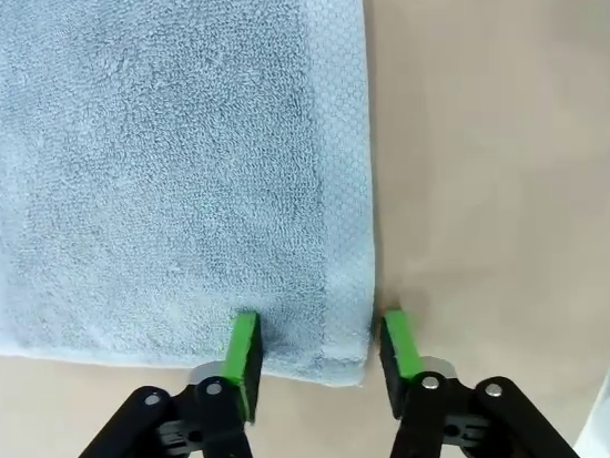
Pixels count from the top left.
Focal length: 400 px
depth from camera for pixel (524, 376)
Options: 0.159 m | 0.262 m
0.159 m
depth from camera for pixel (40, 183)
Options: 0.052 m | 0.085 m | 0.140 m
0.140 m
depth from camera for pixel (317, 227)
Options: 0.138 m | 0.248 m | 0.077 m | 0.043 m
0.138 m
